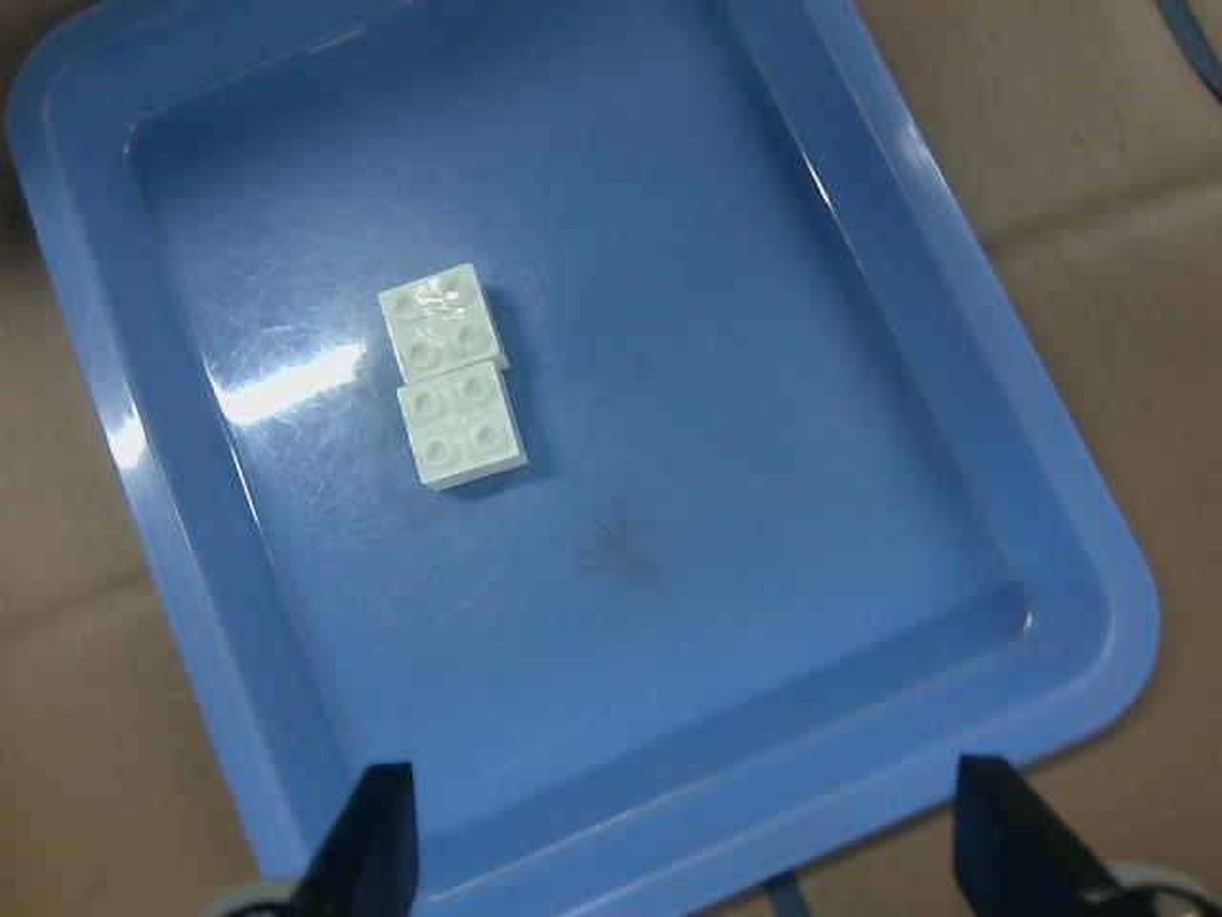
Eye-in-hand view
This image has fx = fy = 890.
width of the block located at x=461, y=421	1.3 in
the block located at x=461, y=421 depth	10.9 in
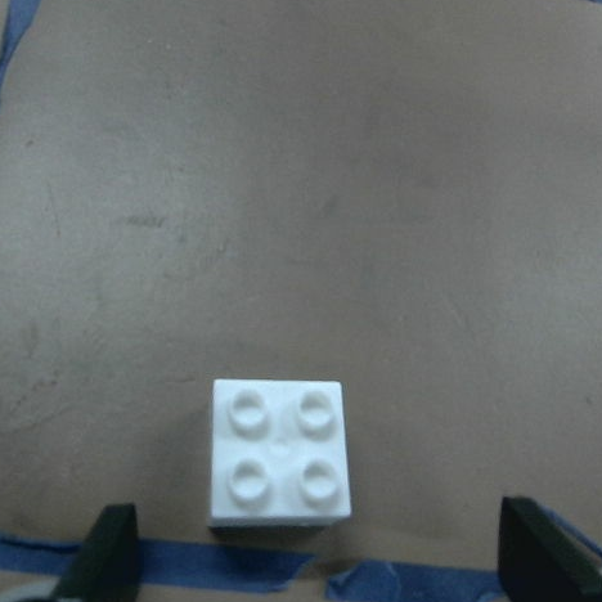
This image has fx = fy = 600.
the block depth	5.4 in
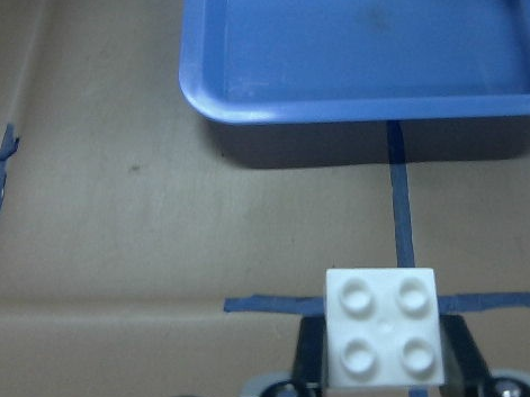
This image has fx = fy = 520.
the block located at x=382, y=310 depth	5.8 in
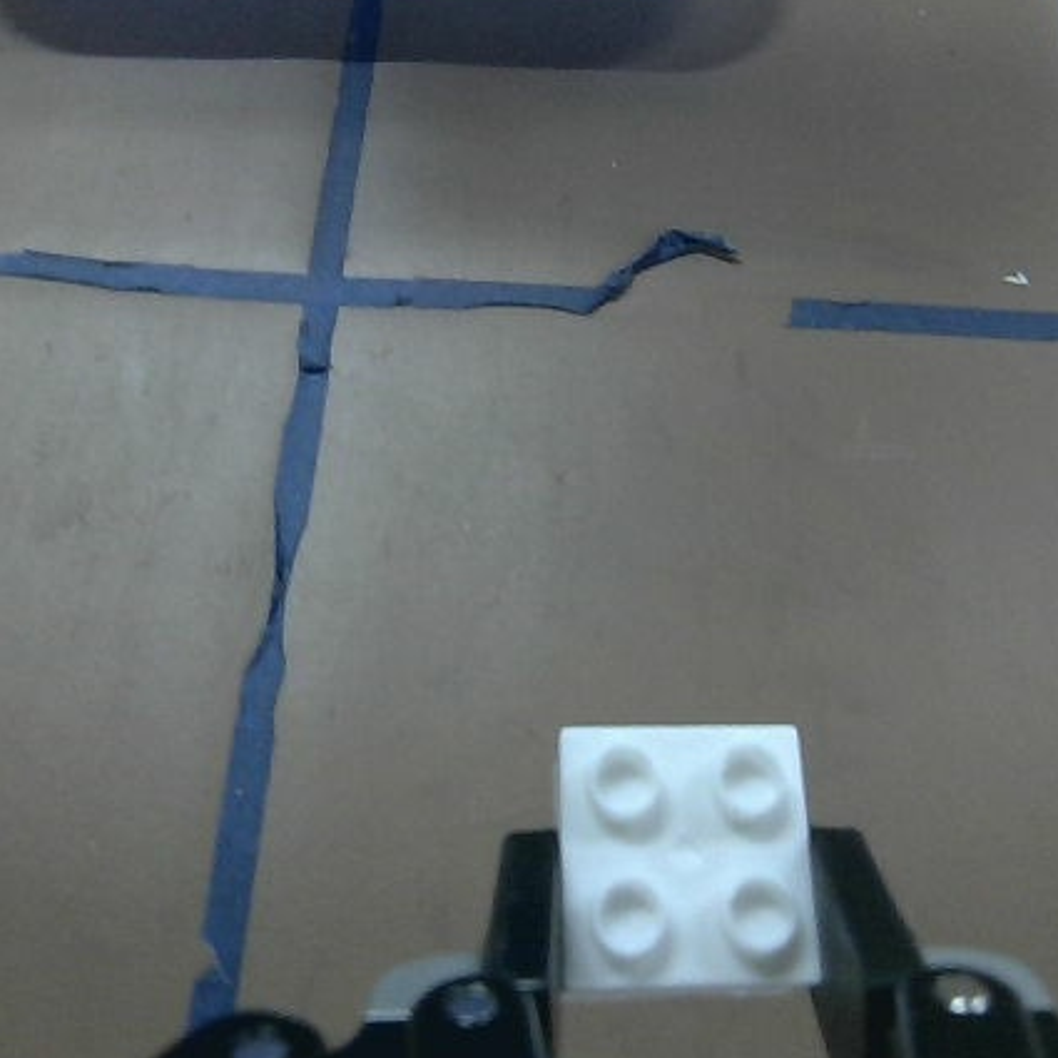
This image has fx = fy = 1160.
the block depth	5.8 in
